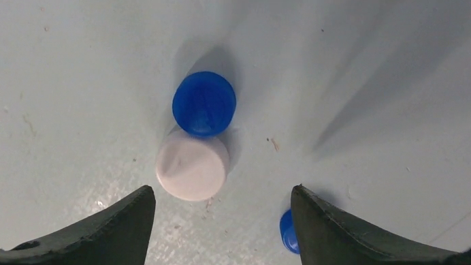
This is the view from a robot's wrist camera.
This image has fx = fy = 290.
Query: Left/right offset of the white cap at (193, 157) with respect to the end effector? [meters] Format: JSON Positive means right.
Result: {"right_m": -0.015}
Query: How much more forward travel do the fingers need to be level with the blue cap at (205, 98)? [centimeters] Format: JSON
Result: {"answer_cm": 2.6}
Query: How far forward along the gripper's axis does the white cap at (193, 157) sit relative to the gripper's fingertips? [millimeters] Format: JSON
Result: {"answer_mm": 17}
